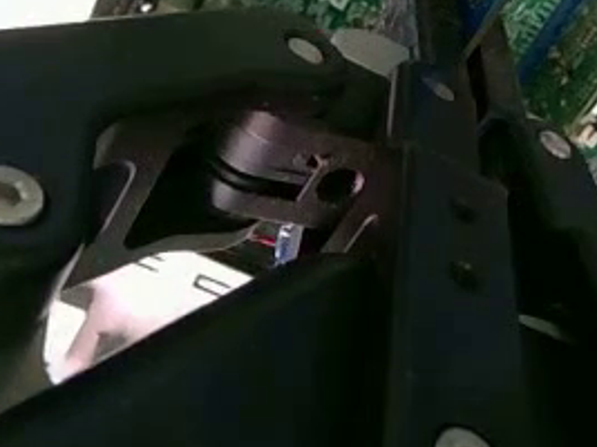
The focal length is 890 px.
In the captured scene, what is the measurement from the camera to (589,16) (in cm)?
34.6

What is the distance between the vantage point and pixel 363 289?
3.46 inches

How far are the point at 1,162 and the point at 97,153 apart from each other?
0.035 ft

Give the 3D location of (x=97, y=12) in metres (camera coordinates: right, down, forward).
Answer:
(-0.055, -0.058, 0.243)

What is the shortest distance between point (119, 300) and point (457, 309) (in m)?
0.442

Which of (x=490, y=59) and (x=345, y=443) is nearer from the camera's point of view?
(x=345, y=443)

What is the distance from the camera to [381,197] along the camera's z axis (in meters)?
0.098

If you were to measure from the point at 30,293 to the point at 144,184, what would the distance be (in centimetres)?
2.8

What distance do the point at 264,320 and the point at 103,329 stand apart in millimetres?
456

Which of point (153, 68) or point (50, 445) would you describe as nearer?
point (50, 445)

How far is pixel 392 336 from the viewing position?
2.97 inches

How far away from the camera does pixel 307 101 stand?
0.358 ft

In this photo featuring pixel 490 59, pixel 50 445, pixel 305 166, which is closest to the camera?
pixel 50 445

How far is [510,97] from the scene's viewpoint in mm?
133

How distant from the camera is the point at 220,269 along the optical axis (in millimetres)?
484

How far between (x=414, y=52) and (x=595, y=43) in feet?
0.743

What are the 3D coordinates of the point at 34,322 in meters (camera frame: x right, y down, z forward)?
(-0.022, 0.008, 0.078)

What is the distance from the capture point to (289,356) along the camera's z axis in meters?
0.078

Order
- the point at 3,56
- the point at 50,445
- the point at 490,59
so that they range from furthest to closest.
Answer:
the point at 490,59 > the point at 3,56 > the point at 50,445

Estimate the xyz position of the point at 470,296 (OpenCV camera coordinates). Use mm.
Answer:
(16, 7, 83)

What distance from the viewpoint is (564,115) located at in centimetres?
33.6
